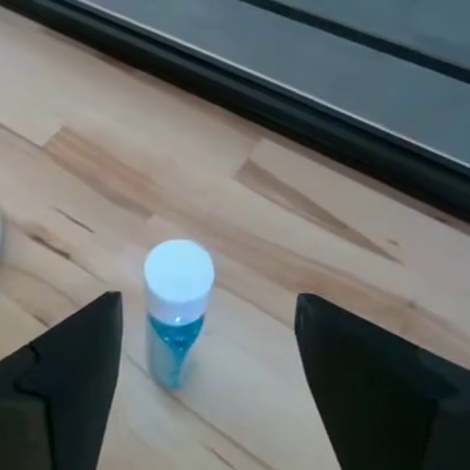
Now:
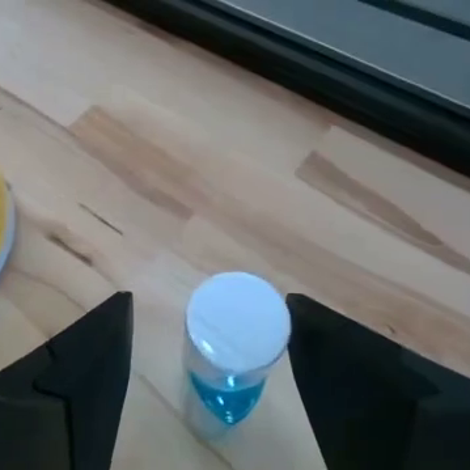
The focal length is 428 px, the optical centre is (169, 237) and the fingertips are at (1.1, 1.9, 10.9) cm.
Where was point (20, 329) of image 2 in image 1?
[12, 315]
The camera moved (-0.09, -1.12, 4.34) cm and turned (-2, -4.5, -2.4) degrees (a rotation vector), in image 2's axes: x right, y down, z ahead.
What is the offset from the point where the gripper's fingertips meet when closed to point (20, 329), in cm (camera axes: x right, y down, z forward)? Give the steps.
Match in image 1: (12, 315)
Lens distortion: small
With the camera's turn undone = (12, 315) rotated by (2, 4.5, 2.4) degrees = (47, 292)
Parallax in y = 292 - 329 = -37 px
Pixels from centre = 292 - 237 = 55 px
Depth = (focal length * move down - pixels from centre * move ahead) / parallax = (428 * (-1.12) - 55 * 4.34) / (-37) = (-479.36 - 238.7) / (-37) = -718.06 / (-37) = 19.4 cm
Right of the camera = (x - centre x) * depth / focal length = (20 - 169) * 19.4 / 428 = -6.8 cm
Down from the camera = (y - centre y) * depth / focal length = (329 - 237) * 19.4 / 428 = 4.2 cm
Offset = (right, down, depth) - fingertips = (-6.8, 4.2, 19.4) - (1.1, 1.9, 10.9) = (-7.9, 2.3, 8.5) cm
Between the fingers? no
